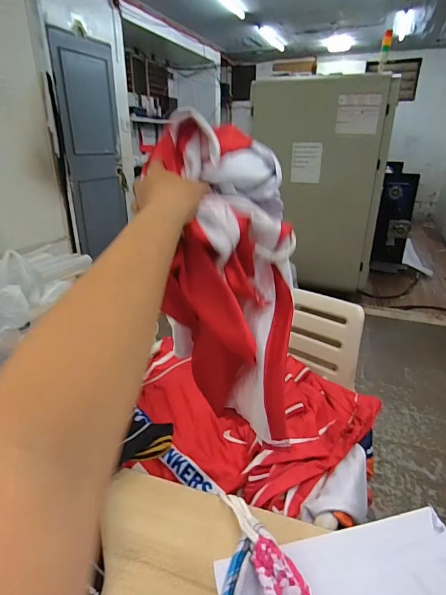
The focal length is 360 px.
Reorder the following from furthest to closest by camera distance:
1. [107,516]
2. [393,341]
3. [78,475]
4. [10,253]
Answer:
[393,341], [10,253], [107,516], [78,475]

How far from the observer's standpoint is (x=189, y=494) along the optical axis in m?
0.481

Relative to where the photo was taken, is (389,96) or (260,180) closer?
(260,180)

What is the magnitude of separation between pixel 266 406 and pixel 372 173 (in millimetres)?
2554

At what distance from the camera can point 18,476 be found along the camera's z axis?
14.3 centimetres

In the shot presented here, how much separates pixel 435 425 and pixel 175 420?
53.02 inches

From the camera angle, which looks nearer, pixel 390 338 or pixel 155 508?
pixel 155 508

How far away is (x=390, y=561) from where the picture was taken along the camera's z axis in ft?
1.342

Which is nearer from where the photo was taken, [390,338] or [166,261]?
[166,261]

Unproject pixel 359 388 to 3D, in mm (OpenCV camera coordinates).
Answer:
(675, 449, 1800)

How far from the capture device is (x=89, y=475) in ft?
0.581

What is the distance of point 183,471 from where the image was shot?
0.662m

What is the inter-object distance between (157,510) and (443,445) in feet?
4.714

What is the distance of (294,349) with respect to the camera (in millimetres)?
817

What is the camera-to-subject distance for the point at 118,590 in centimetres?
39.0

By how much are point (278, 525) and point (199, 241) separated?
355 mm

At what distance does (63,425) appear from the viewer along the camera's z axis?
0.548 feet

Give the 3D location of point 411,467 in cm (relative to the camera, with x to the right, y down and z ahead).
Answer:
(71.2, 64.3, 137.6)

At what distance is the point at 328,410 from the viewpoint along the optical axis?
691mm

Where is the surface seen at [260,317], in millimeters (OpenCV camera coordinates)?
(48, 26, 472)

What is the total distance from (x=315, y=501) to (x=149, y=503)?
0.798 ft

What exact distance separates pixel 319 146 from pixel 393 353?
5.145 ft

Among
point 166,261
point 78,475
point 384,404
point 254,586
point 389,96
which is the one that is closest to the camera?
point 78,475
